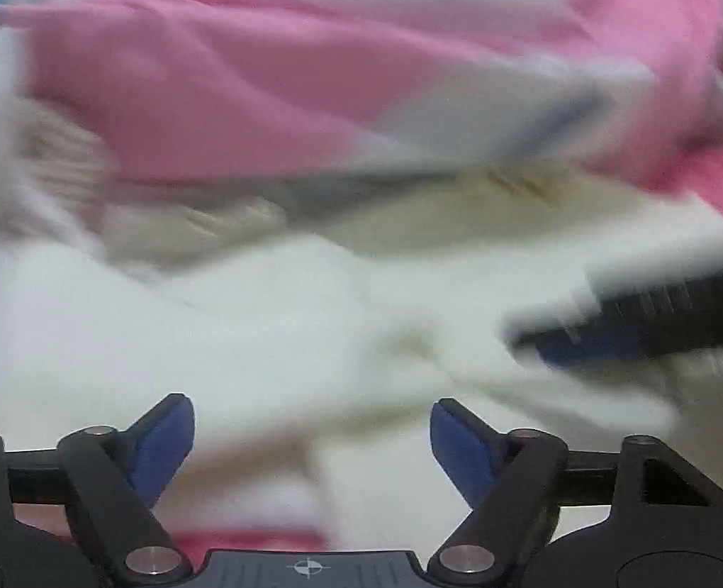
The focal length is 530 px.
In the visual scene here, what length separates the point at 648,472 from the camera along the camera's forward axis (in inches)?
3.41

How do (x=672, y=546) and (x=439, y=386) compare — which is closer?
(x=672, y=546)

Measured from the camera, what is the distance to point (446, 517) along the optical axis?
20.7cm

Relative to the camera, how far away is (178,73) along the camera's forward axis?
32.1cm

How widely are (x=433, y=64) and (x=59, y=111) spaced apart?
0.945 feet

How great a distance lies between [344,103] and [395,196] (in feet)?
0.308

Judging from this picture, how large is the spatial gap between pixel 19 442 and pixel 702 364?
1.237 ft

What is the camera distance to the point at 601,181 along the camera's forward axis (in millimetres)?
469

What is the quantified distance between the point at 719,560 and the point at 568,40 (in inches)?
19.72

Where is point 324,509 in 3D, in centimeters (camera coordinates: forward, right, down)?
(20.4, -1.4, 8.8)

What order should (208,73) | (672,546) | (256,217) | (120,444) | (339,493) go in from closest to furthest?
(672,546) → (120,444) → (339,493) → (208,73) → (256,217)

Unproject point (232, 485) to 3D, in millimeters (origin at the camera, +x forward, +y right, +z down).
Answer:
(208, -53, 80)

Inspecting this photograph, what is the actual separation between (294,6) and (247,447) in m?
0.300

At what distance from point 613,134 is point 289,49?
29.3 cm

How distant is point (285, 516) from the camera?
0.650 feet

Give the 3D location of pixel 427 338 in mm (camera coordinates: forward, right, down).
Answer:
(306, 38, 26)

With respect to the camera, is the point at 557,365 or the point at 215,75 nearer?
the point at 557,365

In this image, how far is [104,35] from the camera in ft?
1.037

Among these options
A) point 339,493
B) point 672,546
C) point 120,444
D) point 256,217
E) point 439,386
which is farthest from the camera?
point 256,217

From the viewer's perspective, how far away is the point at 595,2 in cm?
46.8

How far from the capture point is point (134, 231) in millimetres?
370

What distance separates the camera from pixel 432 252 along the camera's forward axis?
1.320 ft

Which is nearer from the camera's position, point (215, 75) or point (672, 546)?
point (672, 546)
